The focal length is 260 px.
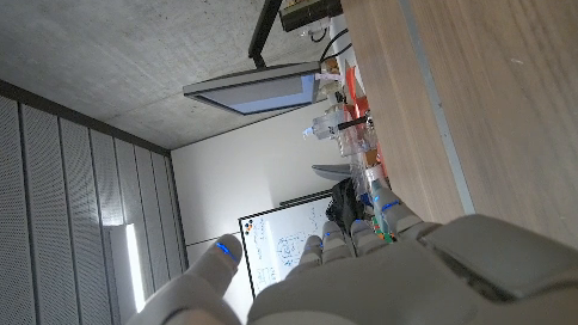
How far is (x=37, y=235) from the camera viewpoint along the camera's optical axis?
1255mm

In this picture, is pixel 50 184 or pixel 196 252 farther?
pixel 196 252

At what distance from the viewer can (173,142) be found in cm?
245.1

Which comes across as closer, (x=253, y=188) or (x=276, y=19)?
(x=276, y=19)

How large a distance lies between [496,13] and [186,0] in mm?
1306

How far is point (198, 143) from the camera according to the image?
8.324 ft

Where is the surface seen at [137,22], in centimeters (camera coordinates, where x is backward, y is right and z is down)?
(-123.7, -67.7, -56.8)

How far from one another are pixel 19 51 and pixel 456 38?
169.4 centimetres

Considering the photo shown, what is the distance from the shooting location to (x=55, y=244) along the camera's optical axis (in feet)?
4.320

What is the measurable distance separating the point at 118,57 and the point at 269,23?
36.78 inches

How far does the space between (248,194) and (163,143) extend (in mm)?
898

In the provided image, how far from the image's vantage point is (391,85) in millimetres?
381

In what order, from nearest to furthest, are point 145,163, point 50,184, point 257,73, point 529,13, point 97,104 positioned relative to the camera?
1. point 529,13
2. point 257,73
3. point 50,184
4. point 97,104
5. point 145,163

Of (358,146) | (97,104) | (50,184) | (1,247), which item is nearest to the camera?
(358,146)

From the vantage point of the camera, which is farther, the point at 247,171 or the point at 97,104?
the point at 247,171

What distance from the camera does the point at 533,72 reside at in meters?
0.147

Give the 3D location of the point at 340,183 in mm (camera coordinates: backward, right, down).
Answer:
(-1742, 338, 134)

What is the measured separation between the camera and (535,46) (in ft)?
0.469

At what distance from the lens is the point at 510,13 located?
0.156 meters

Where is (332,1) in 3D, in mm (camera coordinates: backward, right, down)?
(-655, 99, -335)

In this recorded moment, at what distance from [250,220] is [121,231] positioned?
2.900ft

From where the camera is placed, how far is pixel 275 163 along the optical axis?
2356mm

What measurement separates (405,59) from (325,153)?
1.988m
